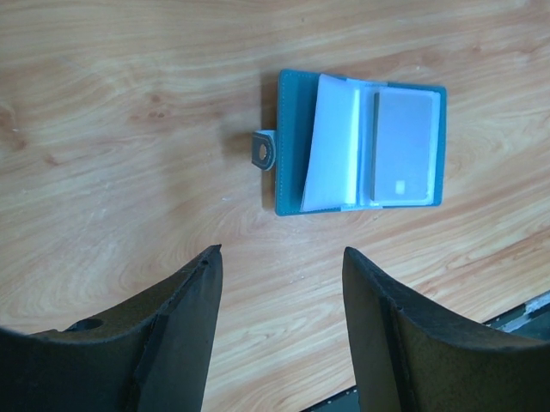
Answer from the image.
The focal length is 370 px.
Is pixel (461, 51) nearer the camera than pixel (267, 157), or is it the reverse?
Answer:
Pixel (267, 157)
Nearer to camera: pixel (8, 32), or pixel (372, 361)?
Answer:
Pixel (372, 361)
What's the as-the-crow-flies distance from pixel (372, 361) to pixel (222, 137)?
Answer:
Approx. 8.2 inches
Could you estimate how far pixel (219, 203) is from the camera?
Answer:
Approx. 10.9 inches
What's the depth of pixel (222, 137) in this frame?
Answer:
Approx. 10.7 inches
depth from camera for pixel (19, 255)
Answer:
Approx. 9.7 inches
